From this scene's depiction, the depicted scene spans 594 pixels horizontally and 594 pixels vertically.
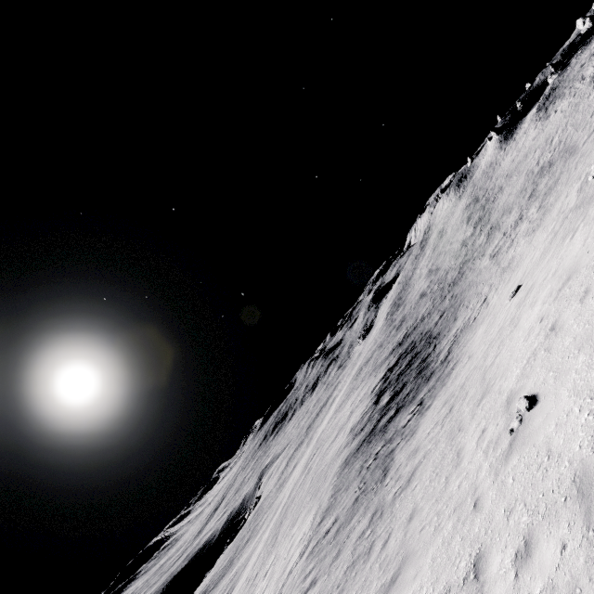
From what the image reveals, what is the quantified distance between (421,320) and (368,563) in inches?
1398

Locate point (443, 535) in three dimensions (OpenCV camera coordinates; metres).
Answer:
(3.00, 4.90, 6.09)

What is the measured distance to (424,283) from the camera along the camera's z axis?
215ft

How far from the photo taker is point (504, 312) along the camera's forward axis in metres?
14.9

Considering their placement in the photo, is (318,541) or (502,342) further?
(318,541)

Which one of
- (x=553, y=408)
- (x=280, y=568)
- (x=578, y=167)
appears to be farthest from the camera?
(x=578, y=167)

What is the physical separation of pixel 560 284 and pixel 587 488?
783cm

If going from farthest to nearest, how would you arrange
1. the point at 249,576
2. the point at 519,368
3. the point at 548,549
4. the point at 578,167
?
the point at 249,576 > the point at 578,167 > the point at 519,368 > the point at 548,549

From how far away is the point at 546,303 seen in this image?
9344 millimetres

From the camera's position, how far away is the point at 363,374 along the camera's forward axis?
49031 mm

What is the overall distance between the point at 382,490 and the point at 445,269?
48682 millimetres

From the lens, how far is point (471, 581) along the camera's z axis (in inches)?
175

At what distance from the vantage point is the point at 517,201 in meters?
38.8

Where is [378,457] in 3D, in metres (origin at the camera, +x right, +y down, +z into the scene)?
(4.38, 8.62, 16.00)

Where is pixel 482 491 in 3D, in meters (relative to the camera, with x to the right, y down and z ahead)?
(3.64, 3.83, 5.84)

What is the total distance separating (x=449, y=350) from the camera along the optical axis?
21141mm

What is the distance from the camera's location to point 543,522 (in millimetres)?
3824

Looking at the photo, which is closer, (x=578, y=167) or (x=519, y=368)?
(x=519, y=368)

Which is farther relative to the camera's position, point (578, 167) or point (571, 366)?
point (578, 167)

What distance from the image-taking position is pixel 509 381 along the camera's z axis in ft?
26.8

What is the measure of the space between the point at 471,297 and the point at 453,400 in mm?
18012

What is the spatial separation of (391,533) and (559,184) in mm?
29288

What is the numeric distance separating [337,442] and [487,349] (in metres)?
19.6
